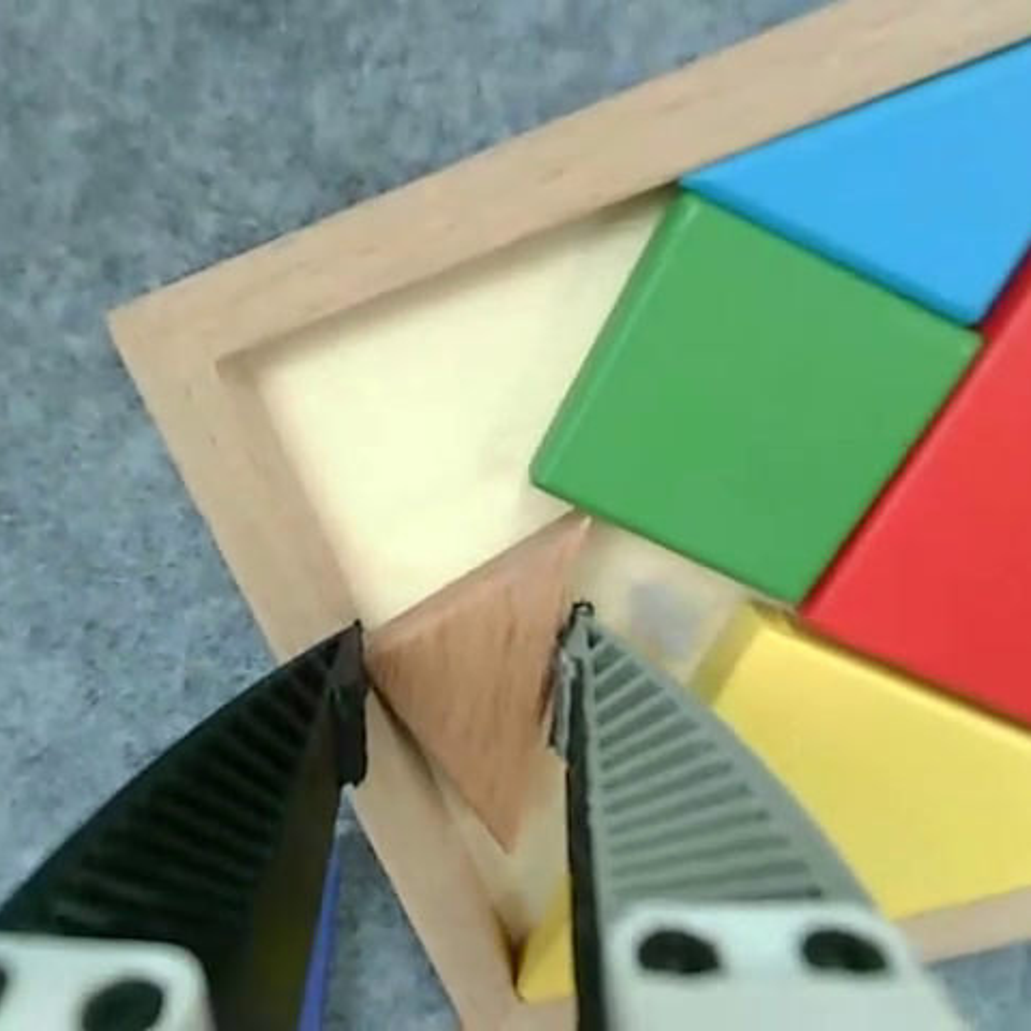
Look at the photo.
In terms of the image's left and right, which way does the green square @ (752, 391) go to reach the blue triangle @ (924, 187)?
right
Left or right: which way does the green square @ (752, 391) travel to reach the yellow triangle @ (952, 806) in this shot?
right
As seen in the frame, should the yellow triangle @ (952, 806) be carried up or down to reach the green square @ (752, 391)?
up
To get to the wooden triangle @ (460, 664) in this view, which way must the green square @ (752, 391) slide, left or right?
left
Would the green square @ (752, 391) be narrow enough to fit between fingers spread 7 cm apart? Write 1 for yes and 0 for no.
1
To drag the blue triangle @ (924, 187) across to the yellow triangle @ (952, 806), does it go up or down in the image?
down
